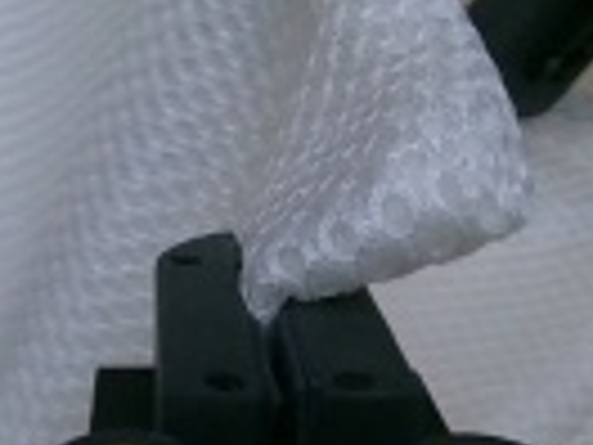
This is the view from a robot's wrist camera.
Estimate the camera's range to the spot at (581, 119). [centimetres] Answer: roughly 23.5cm
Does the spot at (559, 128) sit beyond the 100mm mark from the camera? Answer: yes
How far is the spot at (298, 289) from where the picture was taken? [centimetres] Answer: roughly 10.3cm
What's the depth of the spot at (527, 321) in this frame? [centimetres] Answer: roughly 21.2cm
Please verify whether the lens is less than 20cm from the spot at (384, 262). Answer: yes
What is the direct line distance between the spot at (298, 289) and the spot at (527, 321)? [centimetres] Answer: roughly 12.0cm
